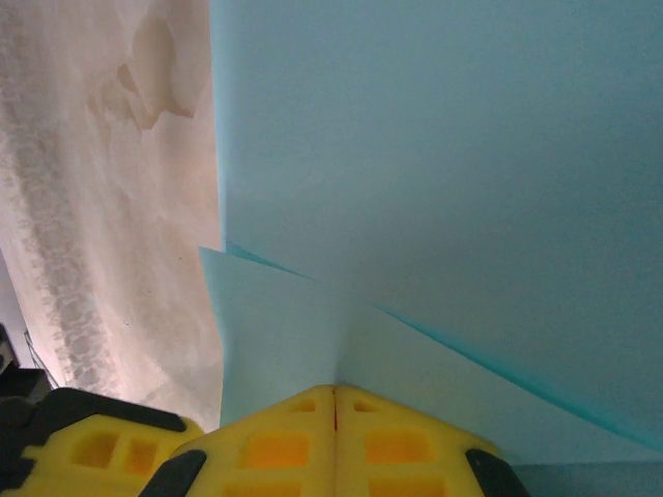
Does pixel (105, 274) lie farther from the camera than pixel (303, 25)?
Yes.
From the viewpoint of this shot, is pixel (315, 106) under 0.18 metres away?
Yes.
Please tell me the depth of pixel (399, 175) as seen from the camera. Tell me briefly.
About 0.065 metres from the camera.
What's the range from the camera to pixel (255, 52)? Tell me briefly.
About 0.082 metres.
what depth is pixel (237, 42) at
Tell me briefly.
Around 0.085 metres.
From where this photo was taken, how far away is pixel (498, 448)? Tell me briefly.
Around 0.066 metres.
